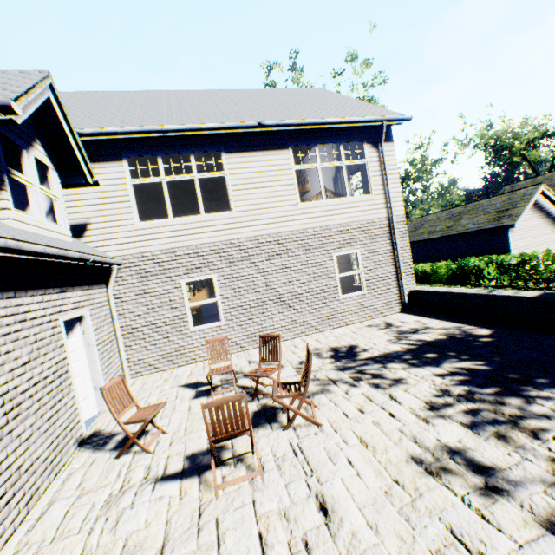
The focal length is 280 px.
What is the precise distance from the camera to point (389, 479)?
302 cm

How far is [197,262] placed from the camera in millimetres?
8422

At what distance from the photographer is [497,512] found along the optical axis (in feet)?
8.13

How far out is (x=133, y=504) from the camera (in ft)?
10.9

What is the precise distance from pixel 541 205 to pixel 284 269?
20.6 m

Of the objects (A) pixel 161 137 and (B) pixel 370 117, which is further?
(B) pixel 370 117

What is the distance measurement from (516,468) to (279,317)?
21.9 feet

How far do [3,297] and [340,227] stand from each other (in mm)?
8533

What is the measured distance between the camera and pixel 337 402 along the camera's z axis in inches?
188

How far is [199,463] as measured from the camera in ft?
12.6

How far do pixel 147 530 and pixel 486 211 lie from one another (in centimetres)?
2533

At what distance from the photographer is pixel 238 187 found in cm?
873

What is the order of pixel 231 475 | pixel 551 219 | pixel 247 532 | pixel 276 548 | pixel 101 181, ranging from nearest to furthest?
1. pixel 276 548
2. pixel 247 532
3. pixel 231 475
4. pixel 101 181
5. pixel 551 219

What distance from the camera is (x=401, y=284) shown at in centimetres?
1015

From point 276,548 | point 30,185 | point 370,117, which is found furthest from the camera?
point 370,117

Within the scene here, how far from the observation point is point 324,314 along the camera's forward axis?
372 inches

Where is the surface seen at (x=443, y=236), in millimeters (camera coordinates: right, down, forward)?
(13502, -3349, 22562)

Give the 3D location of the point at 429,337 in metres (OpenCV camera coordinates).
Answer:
(3.90, 1.54, 7.11)

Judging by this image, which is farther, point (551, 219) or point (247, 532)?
point (551, 219)

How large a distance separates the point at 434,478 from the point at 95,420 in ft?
20.2

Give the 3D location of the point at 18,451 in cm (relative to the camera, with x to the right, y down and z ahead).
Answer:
(-324, 217, 347)

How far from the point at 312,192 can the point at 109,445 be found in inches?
617

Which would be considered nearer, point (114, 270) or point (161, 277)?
point (114, 270)
